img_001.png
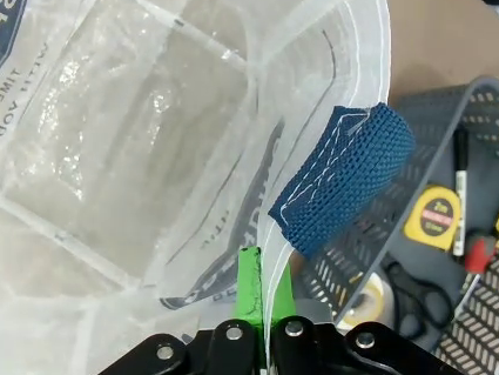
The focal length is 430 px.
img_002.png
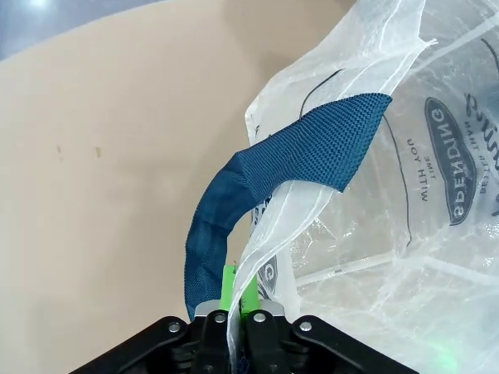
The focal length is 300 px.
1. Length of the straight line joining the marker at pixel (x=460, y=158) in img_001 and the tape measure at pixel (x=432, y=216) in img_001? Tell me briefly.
It comes to 6.4 cm.
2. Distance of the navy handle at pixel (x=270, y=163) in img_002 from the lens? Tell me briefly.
11.9 cm from the camera.
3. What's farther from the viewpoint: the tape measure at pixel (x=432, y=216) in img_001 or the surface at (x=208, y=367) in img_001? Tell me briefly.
It would be the tape measure at pixel (x=432, y=216) in img_001.
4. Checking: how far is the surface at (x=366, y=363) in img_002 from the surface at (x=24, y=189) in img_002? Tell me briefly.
Roughly 43.6 cm.
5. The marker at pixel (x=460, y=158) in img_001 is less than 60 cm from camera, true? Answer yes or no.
Yes
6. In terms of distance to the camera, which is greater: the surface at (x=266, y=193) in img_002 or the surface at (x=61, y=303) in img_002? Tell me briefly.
The surface at (x=61, y=303) in img_002 lies farther out.
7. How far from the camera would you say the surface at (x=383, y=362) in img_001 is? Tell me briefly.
The surface at (x=383, y=362) in img_001 sits about 9.2 cm away.
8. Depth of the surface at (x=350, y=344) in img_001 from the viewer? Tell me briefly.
Depth: 9.8 cm.
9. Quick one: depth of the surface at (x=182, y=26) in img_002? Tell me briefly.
That's 37.1 cm.
